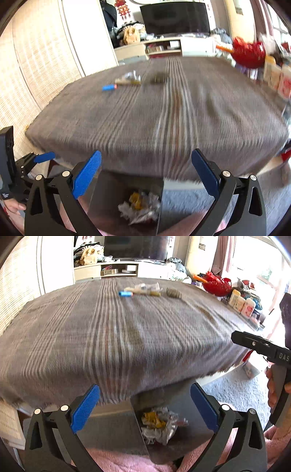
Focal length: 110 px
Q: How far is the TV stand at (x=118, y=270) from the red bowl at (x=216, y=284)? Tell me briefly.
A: Looks like 136.1cm.
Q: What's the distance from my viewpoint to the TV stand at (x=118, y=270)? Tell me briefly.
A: I'd estimate 123.5cm.
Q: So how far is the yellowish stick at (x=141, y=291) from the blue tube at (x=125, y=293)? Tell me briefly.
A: Somewhere around 5.5cm.
